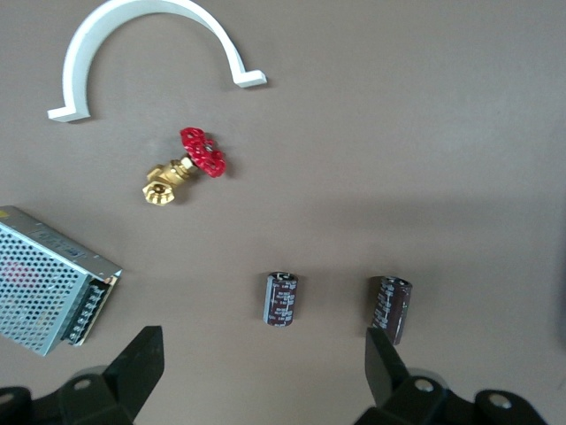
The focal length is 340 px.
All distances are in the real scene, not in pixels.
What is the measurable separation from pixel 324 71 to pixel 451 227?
0.653 ft

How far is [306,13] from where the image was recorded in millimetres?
318

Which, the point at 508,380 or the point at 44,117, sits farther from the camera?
the point at 508,380

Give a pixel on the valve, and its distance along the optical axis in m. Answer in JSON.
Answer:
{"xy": [181, 173], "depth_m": 0.309}

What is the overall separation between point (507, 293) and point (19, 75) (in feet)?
1.745

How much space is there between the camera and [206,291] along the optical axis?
13.98 inches

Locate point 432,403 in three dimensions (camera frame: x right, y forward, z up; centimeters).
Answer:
(4.2, 9.6, -5.3)

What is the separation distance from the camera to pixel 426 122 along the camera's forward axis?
0.331 metres

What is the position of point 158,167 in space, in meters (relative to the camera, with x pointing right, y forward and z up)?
(-0.120, 0.322, 0.046)

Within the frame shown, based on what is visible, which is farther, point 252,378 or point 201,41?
point 252,378

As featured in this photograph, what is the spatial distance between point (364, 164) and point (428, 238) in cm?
10.0

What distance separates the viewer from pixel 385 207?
0.342 meters

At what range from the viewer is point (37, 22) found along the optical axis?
319 millimetres

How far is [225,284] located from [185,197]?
0.322 ft

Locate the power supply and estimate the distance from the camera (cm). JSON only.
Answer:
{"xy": [44, 274], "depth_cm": 32.0}

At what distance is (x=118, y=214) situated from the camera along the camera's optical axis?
1.128 feet

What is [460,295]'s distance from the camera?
0.355m

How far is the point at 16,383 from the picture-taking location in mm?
369
